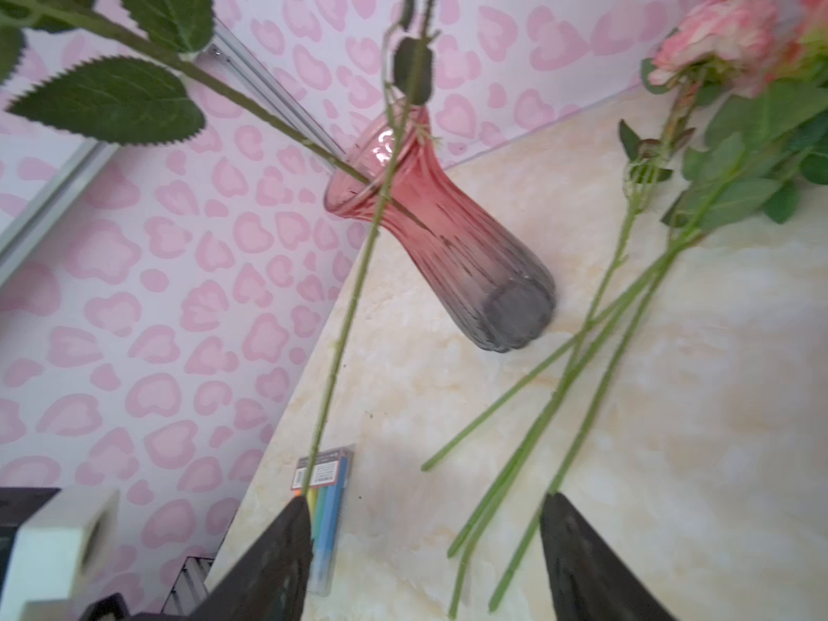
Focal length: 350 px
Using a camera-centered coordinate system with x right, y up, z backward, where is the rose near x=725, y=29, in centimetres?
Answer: (23.3, 20.7, -27.2)
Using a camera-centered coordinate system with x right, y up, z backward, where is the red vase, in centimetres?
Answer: (5.4, 2.8, -29.8)
